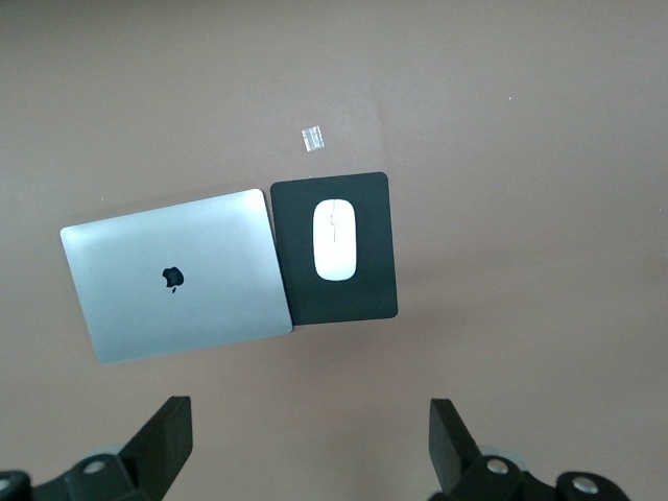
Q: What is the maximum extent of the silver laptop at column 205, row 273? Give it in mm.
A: about 305 millimetres
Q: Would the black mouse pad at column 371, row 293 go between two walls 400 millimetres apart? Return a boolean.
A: true
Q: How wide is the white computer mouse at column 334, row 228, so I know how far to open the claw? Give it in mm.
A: about 58 millimetres
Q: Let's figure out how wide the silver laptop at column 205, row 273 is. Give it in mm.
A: about 212 millimetres
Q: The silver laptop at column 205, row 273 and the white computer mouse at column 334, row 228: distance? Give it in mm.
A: about 196 millimetres
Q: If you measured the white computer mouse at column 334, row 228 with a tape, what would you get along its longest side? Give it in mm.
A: about 112 millimetres
